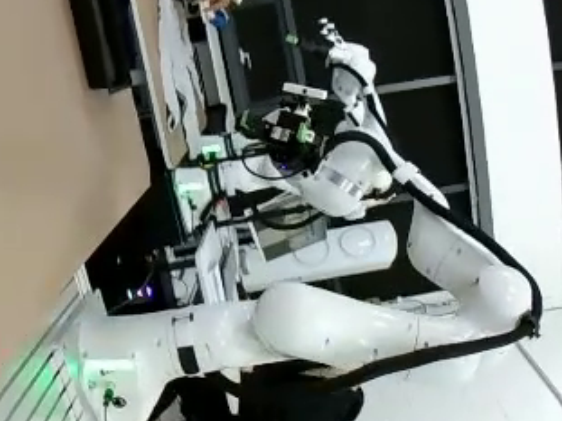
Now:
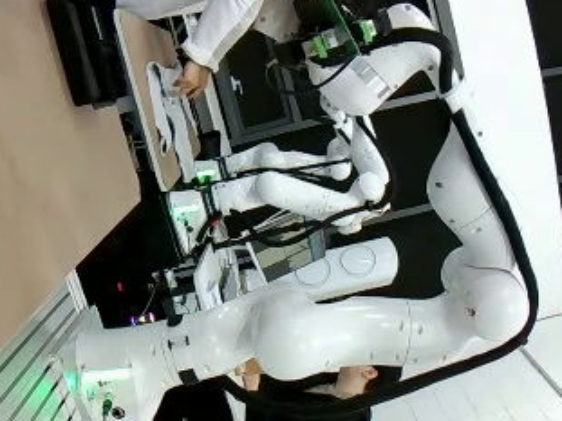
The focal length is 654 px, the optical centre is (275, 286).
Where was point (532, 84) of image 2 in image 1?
[542, 76]
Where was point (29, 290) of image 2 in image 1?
[40, 298]
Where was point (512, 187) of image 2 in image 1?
[516, 178]
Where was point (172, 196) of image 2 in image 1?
[178, 173]
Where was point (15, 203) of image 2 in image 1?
[28, 198]
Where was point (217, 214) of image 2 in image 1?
[222, 194]
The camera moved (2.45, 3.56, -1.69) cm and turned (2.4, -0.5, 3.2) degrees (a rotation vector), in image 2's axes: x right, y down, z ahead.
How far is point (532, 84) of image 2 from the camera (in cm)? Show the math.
Match in image 1: (542, 76)
Lens distortion: too large to triangulate
Estimated depth ≈ 460.4 cm
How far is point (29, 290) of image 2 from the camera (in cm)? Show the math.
Match in image 1: (40, 298)
Lens distortion: too large to triangulate
Estimated depth ≈ 58.8 cm
